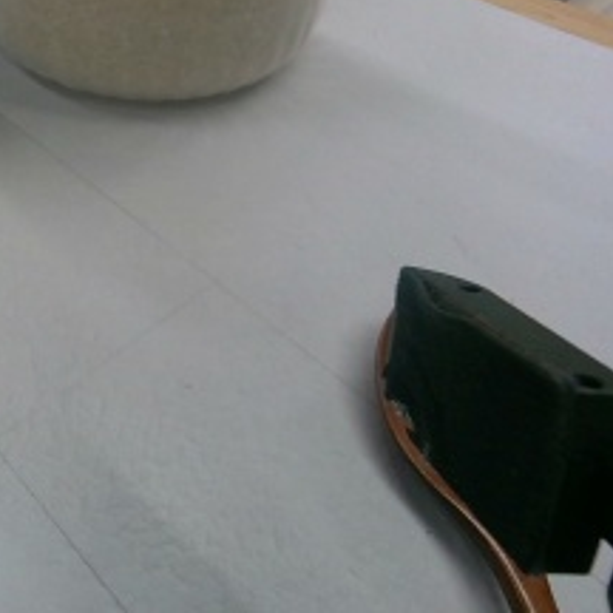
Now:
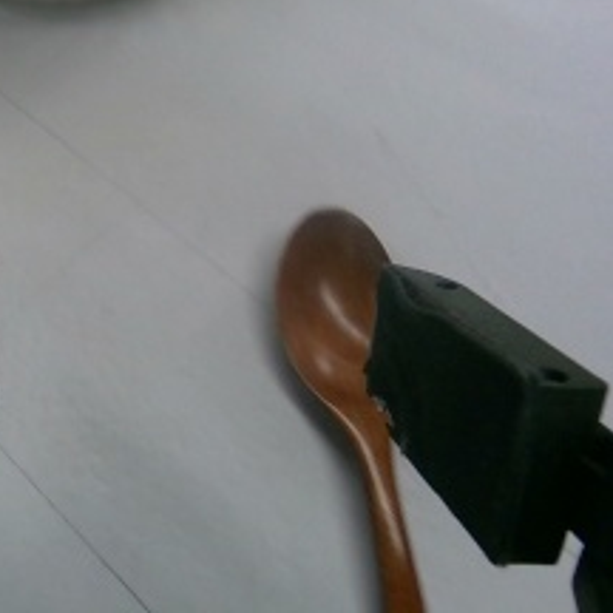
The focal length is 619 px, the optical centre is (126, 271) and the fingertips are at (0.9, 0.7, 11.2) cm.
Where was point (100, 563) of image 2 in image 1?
out of view
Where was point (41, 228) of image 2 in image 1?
[111, 295]
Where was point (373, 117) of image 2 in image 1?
[450, 226]
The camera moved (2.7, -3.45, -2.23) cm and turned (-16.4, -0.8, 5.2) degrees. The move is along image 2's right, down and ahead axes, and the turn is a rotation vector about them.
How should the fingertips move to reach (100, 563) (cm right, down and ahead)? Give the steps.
Same point in image 1: out of view, so can't triangulate
Depth by eye ≈ 17.5 cm
Right of the camera = (x - centre x) · depth / focal length = (100 - 126) · 17.5 / 619 = -0.7 cm
Down from the camera = (y - centre y) · depth / focal length = (563 - 271) · 17.5 / 619 = 8.3 cm
Offset = (right, down, depth) - fingertips = (-0.7, 8.3, 17.5) - (0.9, 0.7, 11.2) = (-1.6, 7.6, 6.3) cm
Would closing now pinch that exact spot? no
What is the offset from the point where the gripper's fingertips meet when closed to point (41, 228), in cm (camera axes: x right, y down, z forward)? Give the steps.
Same point in image 1: (111, 295)
Lens distortion: small
With the camera's turn undone = (111, 295) rotated by (16.4, 0.8, -5.2) degrees = (113, 116)
Parallax in y = 116 - 228 = -112 px
Pixels from centre = 116 - 271 = -155 px
Depth = (focal length · move down - pixels from centre · move ahead) / parallax = (619 · (-3.45) - (-155) · (-2.23)) / (-112) = (-2135.55 - 345.65) / (-112) = -2481.2 / (-112) = 22.2 cm
Right of the camera = (x - centre x) · depth / focal length = (41 - 126) · 22.2 / 619 = -3.0 cm
Down from the camera = (y - centre y) · depth / focal length = (228 - 271) · 22.2 / 619 = -1.5 cm
Offset = (right, down, depth) - fingertips = (-3.0, -1.5, 22.2) - (0.9, 0.7, 11.2) = (-3.9, -2.2, 11.0) cm
Would closing now pinch that exact spot? no
